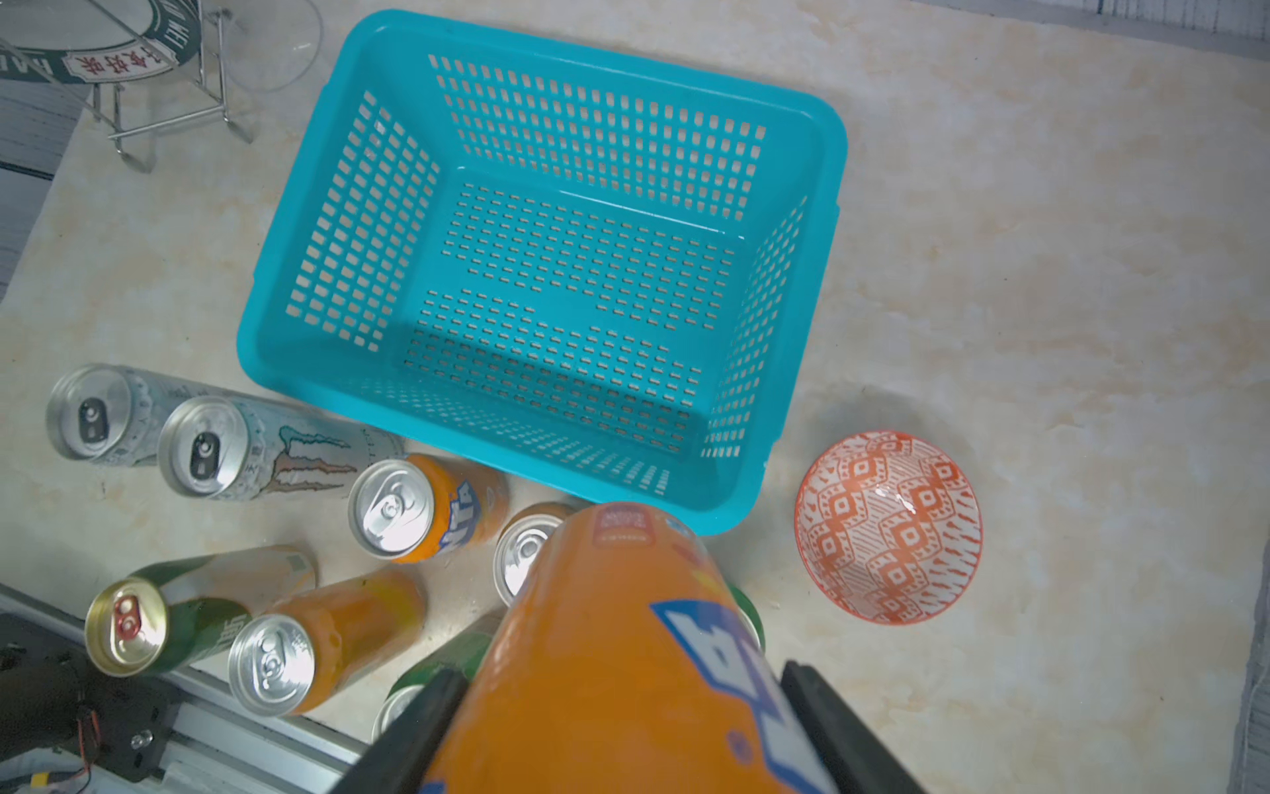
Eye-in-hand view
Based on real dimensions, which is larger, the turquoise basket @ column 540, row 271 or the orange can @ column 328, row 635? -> turquoise basket
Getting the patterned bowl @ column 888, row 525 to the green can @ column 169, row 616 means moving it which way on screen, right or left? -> left
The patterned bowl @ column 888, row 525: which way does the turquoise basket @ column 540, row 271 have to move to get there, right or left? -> right
